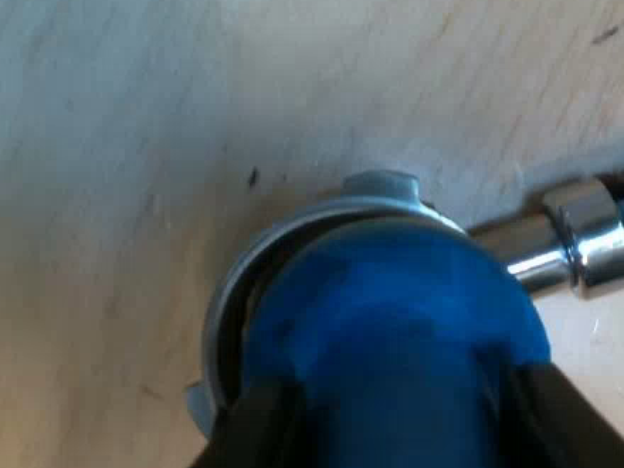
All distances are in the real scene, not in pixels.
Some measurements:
The vector from the point at (291, 34) to the point at (148, 141) has a length of 40 mm.
The depth at the point at (87, 21) is 197 mm.
In camera coordinates, the point at (221, 36) has a depth of 197 mm.
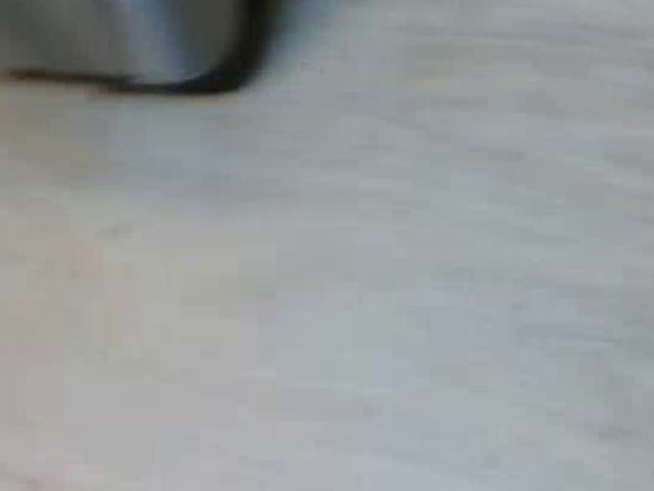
The vector from the point at (20, 176) to the point at (498, 25) has a length of 133 mm.
The depth at the point at (498, 25) is 384 mm.
In camera coordinates, the point at (491, 407) has a depth of 348 mm.
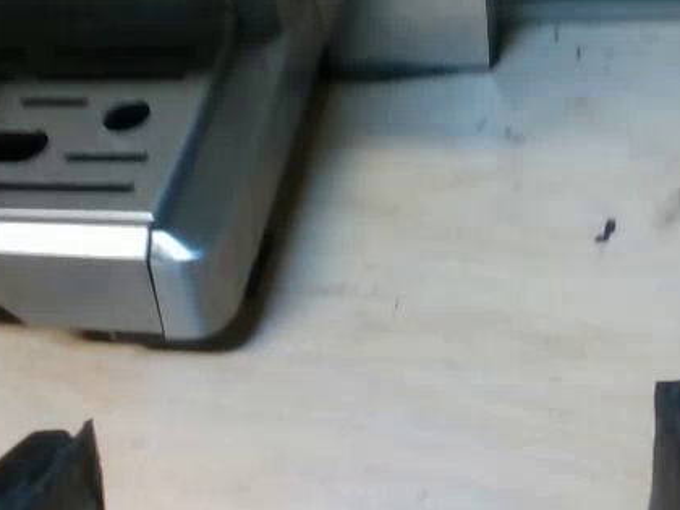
The vector from the point at (148, 237) to the point at (572, 311) has a length of 156 mm.
The depth at the point at (216, 452) is 350 mm.
In camera coordinates, the point at (248, 221) has a depth of 371 mm.
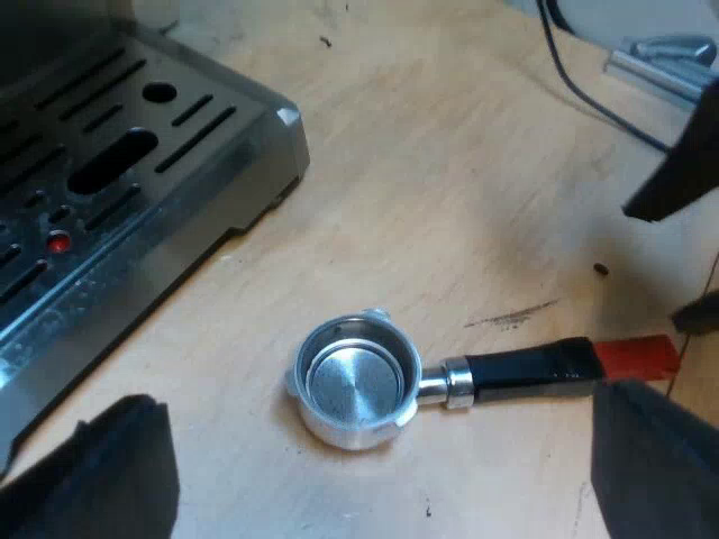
The vector from the point at (101, 106) to the point at (693, 116) has a length of 293 mm.
The depth at the point at (455, 320) is 388 mm.
In camera coordinates, the point at (267, 117) has a depth of 385 mm.
